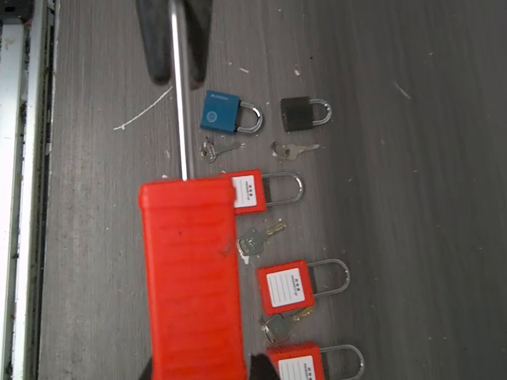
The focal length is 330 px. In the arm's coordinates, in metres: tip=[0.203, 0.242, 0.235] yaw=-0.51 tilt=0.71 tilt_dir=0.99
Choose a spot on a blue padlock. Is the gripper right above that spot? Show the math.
Blue padlock: at (221, 112)
Spot straight below the gripper: (209, 369)
Gap right in the image: about 0.024 m
Gap up in the image: about 0.167 m
Image right, in the arm's axes = (cos(yaw), sin(yaw)) = (cos(-0.51), sin(-0.51)) = (0.873, -0.488)
Image up, in the arm's axes = (-sin(yaw), cos(yaw)) = (0.488, 0.873)
Move = gap right * image right + gap up * image up = 0.024 * (0.873, -0.488) + 0.167 * (0.488, 0.873) = (0.102, 0.134) m
New position = tip + move = (0.203, 0.242) + (0.102, 0.134) = (0.305, 0.376) m
Distance to move = sqrt(0.102^2 + 0.134^2) = 0.168 m
Lined up (within 0.02 m)? 0.168 >= 0.02, so no
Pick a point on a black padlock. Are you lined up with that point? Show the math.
Black padlock: at (297, 114)
Spot straight below the gripper: (209, 369)
Gap right in the image: about 0.103 m
Gap up in the image: about 0.169 m
Image right, in the arm's axes = (cos(yaw), sin(yaw)) = (cos(-0.51), sin(-0.51)) = (0.873, -0.488)
Image up, in the arm's axes = (-sin(yaw), cos(yaw)) = (0.488, 0.873)
Move = gap right * image right + gap up * image up = 0.103 * (0.873, -0.488) + 0.169 * (0.488, 0.873) = (0.172, 0.097) m
New position = tip + move = (0.203, 0.242) + (0.172, 0.097) = (0.375, 0.339) m
Distance to move = sqrt(0.172^2 + 0.097^2) = 0.197 m
Lined up (within 0.02 m)? 0.197 >= 0.02, so no
